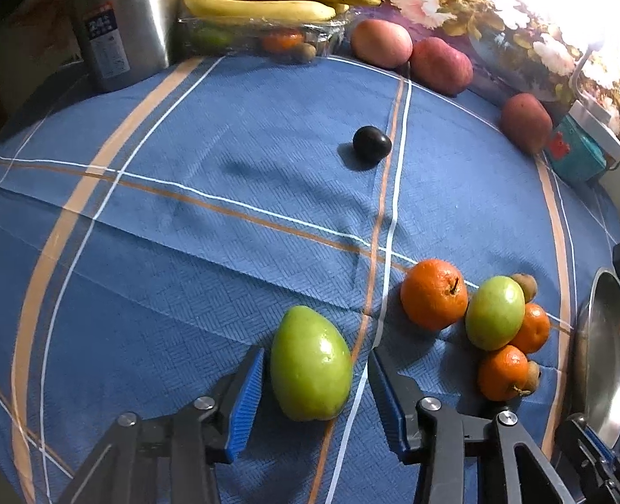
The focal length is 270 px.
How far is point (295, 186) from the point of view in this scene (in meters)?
0.17

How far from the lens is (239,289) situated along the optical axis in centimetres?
14.1

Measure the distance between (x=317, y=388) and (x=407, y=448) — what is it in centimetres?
4.7

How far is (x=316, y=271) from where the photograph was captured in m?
0.15

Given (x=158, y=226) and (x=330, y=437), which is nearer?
(x=330, y=437)

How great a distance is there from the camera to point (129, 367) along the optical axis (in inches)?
4.53

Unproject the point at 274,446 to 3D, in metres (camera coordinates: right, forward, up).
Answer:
(-0.019, 0.111, -0.099)

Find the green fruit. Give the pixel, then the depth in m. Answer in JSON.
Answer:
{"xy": [310, 369], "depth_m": 0.099}

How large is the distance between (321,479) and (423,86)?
372 millimetres

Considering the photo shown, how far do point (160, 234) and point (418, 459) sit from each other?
0.17 m

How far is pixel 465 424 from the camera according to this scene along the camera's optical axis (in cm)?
6.2

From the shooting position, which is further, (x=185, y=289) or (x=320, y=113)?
(x=320, y=113)

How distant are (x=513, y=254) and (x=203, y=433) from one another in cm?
23.9

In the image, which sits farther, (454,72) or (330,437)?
(454,72)

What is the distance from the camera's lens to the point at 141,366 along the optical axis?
0.383 feet

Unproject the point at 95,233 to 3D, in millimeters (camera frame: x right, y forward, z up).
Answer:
(-146, 141, 17)

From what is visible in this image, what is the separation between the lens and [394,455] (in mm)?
114

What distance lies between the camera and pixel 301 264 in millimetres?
151
